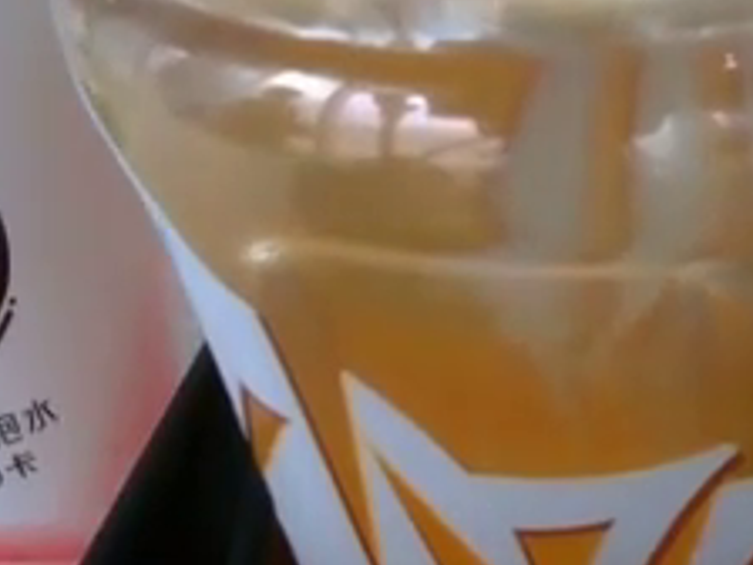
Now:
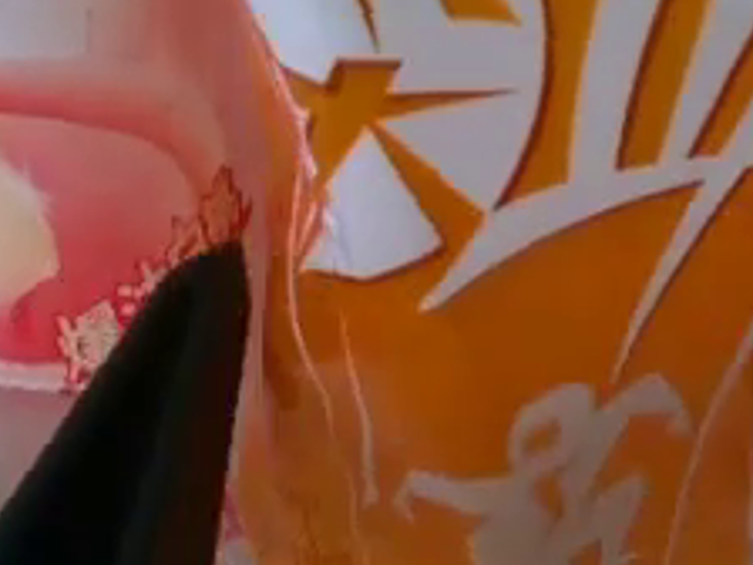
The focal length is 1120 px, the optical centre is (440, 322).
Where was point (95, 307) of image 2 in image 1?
out of view
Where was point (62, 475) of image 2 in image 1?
on the gripper
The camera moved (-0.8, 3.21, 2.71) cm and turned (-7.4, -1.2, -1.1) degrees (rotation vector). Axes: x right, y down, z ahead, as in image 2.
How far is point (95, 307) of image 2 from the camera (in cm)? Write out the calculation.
Match in image 1: out of view, so can't triangulate
Estimated depth ≈ 13.5 cm
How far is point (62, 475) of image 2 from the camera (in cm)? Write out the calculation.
Match in image 1: it moves with the camera, so can't triangulate
Estimated depth ≈ 9.1 cm
